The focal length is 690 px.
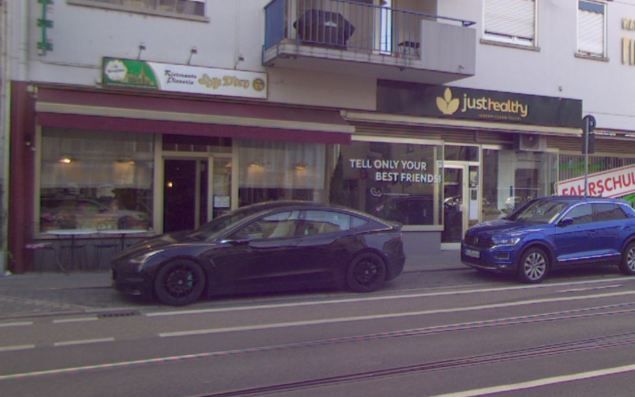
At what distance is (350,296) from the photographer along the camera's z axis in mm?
10510

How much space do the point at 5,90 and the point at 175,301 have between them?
214 inches

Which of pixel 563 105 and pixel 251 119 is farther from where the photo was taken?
pixel 563 105

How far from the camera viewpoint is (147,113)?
13291 mm

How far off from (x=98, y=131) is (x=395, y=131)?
6.35 m

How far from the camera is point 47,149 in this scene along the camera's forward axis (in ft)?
47.2

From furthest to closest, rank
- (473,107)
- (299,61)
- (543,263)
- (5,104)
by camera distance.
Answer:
1. (473,107)
2. (299,61)
3. (5,104)
4. (543,263)

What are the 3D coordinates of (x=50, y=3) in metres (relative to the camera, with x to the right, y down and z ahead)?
(-4.64, -3.37, 13.59)

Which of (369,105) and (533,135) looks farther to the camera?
(533,135)

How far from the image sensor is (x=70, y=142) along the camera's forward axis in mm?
14525

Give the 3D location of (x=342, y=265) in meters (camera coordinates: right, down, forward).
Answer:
(0.44, 1.05, 11.37)

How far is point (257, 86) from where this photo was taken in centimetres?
1475

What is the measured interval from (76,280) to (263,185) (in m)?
6.23

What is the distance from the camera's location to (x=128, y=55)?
14.0m

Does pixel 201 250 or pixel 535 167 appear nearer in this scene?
pixel 201 250

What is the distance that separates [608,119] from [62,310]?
14154 mm

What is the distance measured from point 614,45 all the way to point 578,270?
26.0ft

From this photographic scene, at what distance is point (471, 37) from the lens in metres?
16.5

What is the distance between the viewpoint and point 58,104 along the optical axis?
12.8m

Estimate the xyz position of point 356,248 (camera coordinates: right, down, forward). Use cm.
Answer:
(67, 78, 1141)

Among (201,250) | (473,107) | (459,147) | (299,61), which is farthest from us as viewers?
(459,147)

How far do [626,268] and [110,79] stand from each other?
34.8 ft

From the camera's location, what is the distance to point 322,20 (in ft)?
50.1
